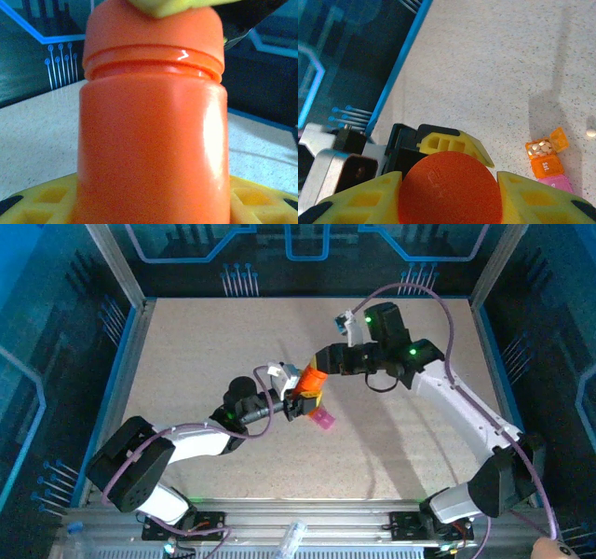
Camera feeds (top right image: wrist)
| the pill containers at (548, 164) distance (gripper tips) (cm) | 23.4 |
